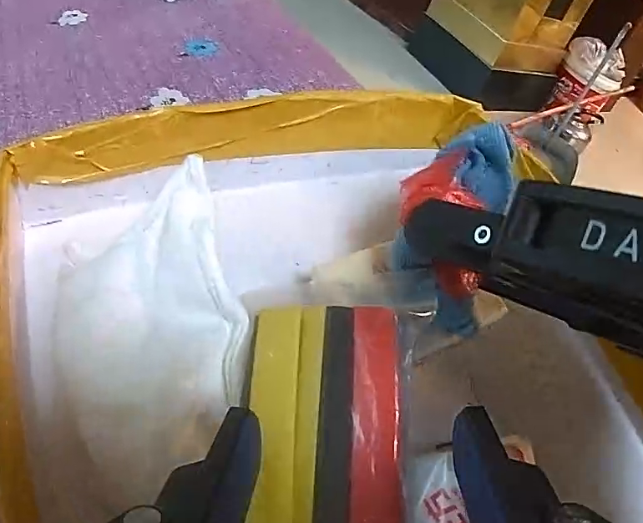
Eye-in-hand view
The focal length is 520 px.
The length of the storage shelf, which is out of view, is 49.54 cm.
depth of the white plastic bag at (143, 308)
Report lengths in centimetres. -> 15.0 cm
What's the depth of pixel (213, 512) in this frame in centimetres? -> 8.0 cm
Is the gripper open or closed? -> It is open.
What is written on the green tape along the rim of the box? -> The tape is yellowish-brown, with no visible writing.
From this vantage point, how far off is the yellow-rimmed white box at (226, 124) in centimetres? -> 20.8 cm
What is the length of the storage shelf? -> The length of the storage shelf is 49.54 cm.
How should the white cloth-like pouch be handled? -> Grip it gently by its gathered upper corner.
